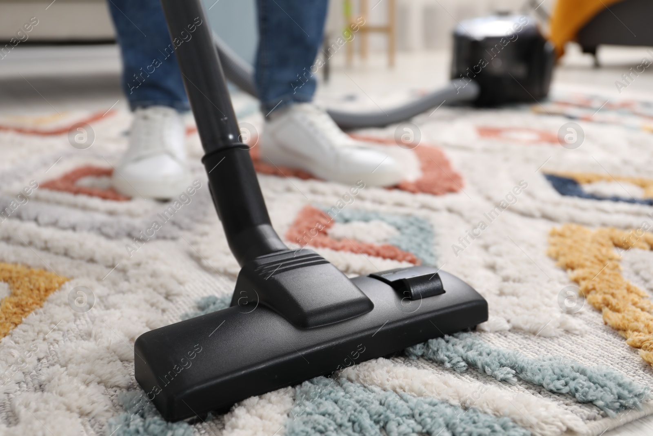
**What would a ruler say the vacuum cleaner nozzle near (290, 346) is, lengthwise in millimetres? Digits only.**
278

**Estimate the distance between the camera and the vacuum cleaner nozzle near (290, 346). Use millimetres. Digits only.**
615

